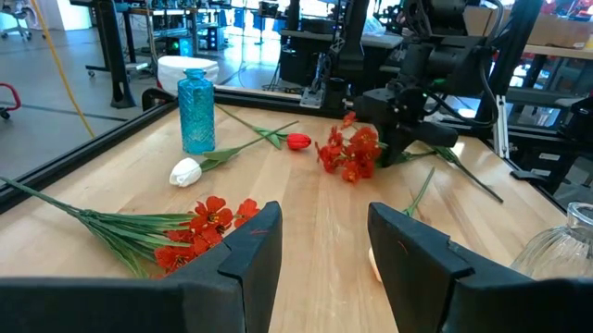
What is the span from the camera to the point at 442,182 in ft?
1.656

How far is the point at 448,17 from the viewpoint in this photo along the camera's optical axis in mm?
429

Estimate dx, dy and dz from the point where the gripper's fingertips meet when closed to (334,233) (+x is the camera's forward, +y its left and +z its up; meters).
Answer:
(0.255, -0.033, -0.059)

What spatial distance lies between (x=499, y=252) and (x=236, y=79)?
399.0 cm

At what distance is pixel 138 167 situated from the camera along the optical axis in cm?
45.4

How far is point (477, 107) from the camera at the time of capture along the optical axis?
72.1 cm

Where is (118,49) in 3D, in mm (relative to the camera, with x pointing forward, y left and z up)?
(3132, 1905, 1267)

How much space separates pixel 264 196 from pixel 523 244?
34.1cm

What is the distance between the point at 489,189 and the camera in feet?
1.619

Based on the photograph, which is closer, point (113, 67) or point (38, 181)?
point (38, 181)

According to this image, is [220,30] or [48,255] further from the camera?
[220,30]

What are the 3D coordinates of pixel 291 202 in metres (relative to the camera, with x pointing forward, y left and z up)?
(0.414, 0.010, -0.045)

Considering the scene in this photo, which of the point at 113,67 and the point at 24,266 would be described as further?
the point at 113,67

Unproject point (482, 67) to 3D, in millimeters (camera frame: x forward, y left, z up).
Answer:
(405, -249, 140)

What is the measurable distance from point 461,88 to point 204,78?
0.385 m

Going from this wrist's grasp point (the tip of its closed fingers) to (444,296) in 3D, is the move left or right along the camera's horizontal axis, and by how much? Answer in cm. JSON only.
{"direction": "right", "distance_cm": 2.0}

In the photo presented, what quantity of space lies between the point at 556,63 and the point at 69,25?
22.734 ft

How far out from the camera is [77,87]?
3672mm

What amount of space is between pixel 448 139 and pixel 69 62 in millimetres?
5645

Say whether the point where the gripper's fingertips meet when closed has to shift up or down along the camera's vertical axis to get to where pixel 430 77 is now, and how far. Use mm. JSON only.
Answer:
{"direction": "up", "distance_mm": 153}

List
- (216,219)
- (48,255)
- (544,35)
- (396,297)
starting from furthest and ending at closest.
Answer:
(544,35)
(48,255)
(216,219)
(396,297)

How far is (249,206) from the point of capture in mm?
340

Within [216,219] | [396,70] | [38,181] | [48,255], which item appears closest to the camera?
[216,219]

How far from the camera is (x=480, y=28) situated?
2145 millimetres

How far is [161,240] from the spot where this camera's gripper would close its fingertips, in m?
0.232

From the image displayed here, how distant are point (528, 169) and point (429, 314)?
87.0 cm

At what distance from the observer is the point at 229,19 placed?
501.7 cm
